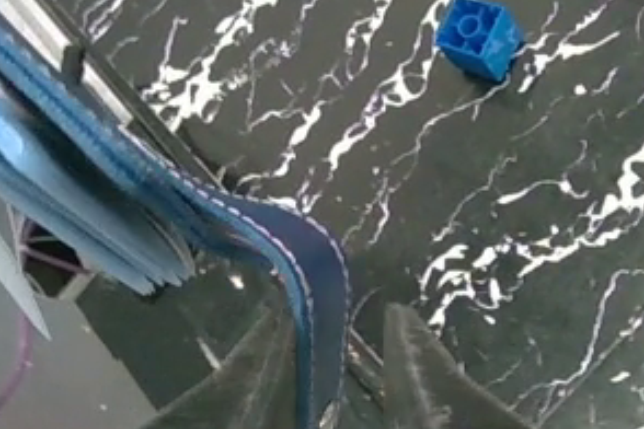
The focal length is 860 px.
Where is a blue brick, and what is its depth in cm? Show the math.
Pixel: (476, 33)
Opposite edges: (443, 22), (515, 53)
Apparent size = √((515 − 443)² + (53 − 22)²) = 78 px
Actual size ≈ 4.7 cm
Depth = focal length × actual size / apparent size = 860 × 4.7 / 78 = 51.8 cm
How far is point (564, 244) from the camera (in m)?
0.478
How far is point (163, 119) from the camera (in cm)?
63.6
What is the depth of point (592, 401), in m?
0.451
